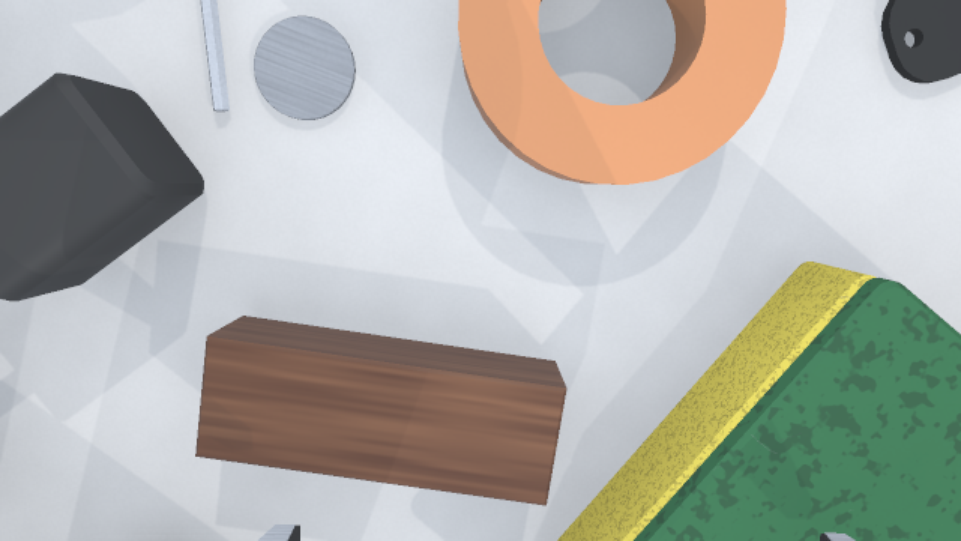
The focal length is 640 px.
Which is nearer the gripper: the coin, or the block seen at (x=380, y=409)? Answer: the block
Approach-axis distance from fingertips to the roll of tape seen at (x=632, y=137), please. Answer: 0.021 m more.
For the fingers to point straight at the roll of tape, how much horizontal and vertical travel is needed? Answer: Translate 0.015 m to the right and 0.073 m up.
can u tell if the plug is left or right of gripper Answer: left
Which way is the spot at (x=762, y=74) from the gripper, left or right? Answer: That's right.
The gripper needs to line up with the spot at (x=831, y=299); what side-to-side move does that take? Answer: Around 0.055 m to the right.
